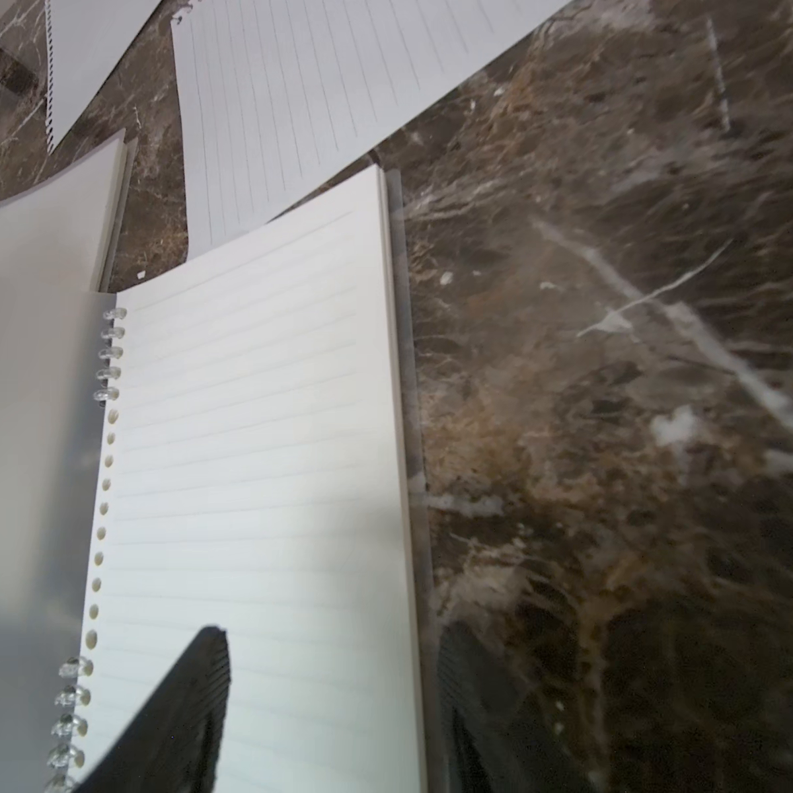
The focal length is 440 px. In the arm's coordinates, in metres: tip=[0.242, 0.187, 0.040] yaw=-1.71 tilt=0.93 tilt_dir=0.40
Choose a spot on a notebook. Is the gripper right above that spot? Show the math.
Notebook: pixel (51, 232)
Going straight down, the gripper lands at: (398, 626)
Gap right in the picture ≈ -0.238 m
Gap up in the picture ≈ 0.201 m
Picture right, in the arm's axes = (cos(yaw), sin(yaw)) = (cos(-1.71), sin(-1.71)) = (-0.139, -0.990)
Picture up, in the arm's axes = (-sin(yaw), cos(yaw)) = (0.990, -0.139)
Move = gap right * picture right + gap up * picture up = -0.238 * (-0.139, -0.990) + 0.201 * (0.990, -0.139) = (0.232, 0.208) m
Target = tip + move = (0.242, 0.187) + (0.232, 0.208) = (0.474, 0.395) m
Length of the move = sqrt(0.232^2 + 0.208^2) = 0.312 m
Lined up (within 0.02 m)? 0.312 >= 0.02, so no
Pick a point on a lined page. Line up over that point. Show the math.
Lined page: pixel (253, 483)
Going straight down, the gripper lands at: (398, 626)
Gap right in the picture ≈ -0.053 m
Gap up in the picture ≈ 0.038 m
Picture right, in the arm's axes = (cos(yaw), sin(yaw)) = (cos(-1.71), sin(-1.71)) = (-0.139, -0.990)
Picture up, in the arm's axes = (-sin(yaw), cos(yaw)) = (0.990, -0.139)
Move = gap right * picture right + gap up * picture up = -0.053 * (-0.139, -0.990) + 0.038 * (0.990, -0.139) = (0.045, 0.047) m
Target = tip + move = (0.242, 0.187) + (0.045, 0.047) = (0.287, 0.234) m
Length of the move = sqrt(0.045^2 + 0.047^2) = 0.065 m
Lined up before moving (within 0.02 m)? 0.065 >= 0.02, so no
